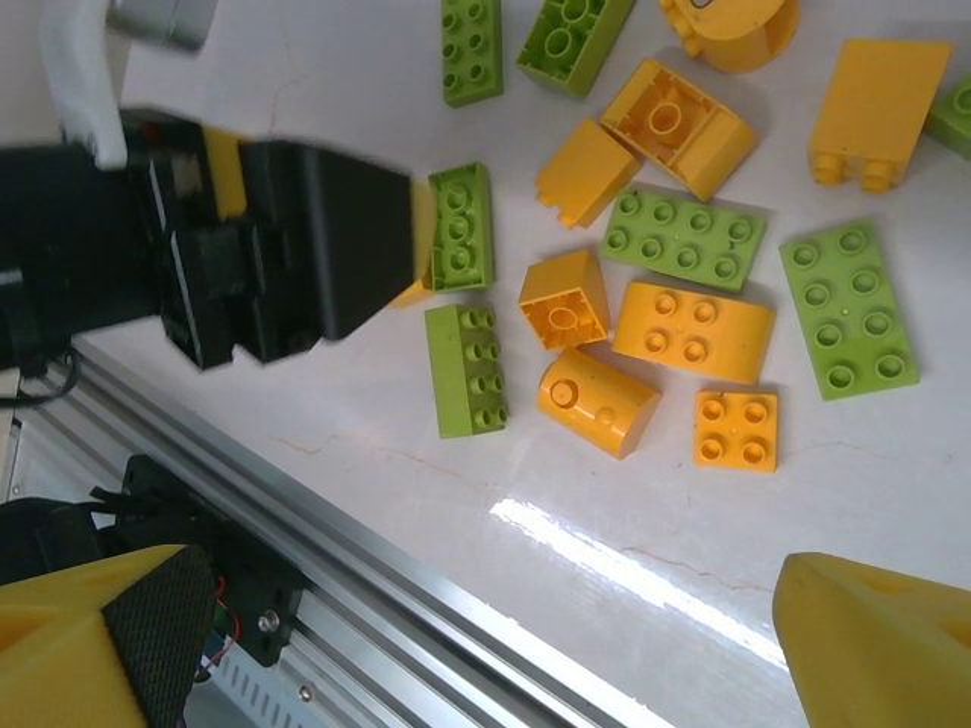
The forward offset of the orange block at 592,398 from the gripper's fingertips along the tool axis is 15.2cm.
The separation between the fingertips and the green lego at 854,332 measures 19.4cm.
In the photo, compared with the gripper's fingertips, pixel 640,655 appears lower.
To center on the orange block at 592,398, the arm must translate right.
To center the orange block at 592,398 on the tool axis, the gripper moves 4.4cm right and 5.5cm down.
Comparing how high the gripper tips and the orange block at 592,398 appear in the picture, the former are lower.
